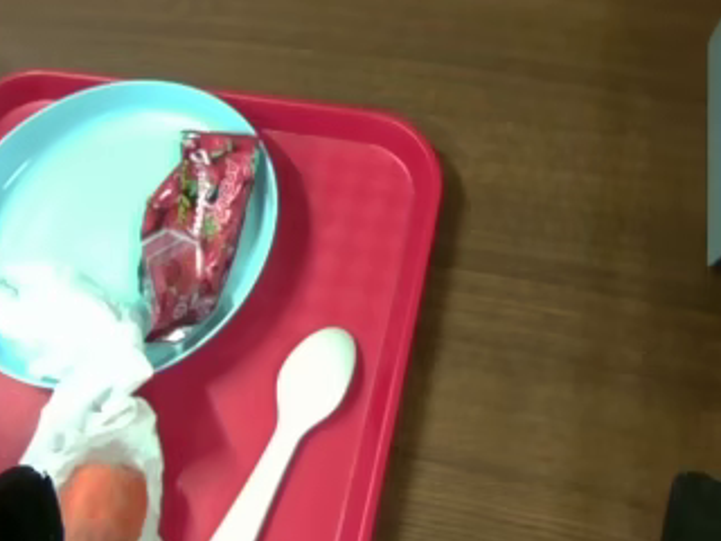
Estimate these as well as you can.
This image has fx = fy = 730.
Q: Poking the light blue plate at [59, 185] so it moves toward the image's vertical centre line: right or left side?
A: left
Q: Which side of centre would the red wrapper appear on in a copy of this photo wrongly mirrored left-to-right once, left or right?
A: right
Q: If the red wrapper were pushed a little toward the right edge of the frame, would it get farther from the centre?
A: no
Q: If the left half of the photo were blacked out, could you still see the part of the light blue plate at [59, 185]?
A: no
